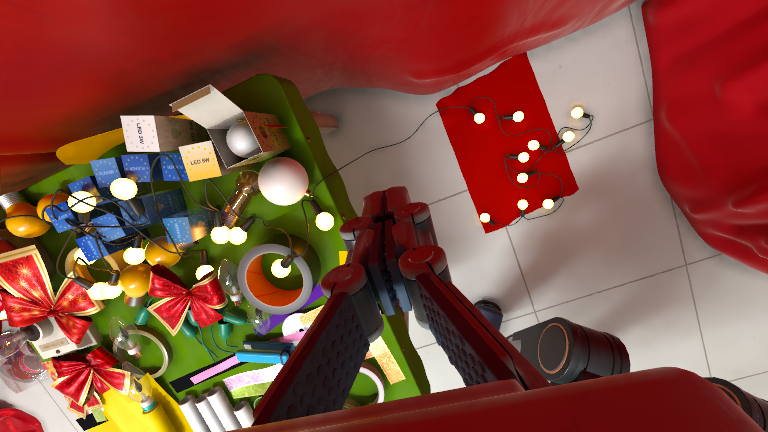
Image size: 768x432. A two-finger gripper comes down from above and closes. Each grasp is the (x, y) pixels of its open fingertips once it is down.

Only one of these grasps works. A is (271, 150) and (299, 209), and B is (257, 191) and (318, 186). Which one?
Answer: B

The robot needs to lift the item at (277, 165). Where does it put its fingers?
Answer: [[272, 207], [311, 163]]

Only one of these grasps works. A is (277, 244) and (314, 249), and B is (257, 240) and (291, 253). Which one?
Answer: A

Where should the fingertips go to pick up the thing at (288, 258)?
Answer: [[275, 250], [302, 261]]

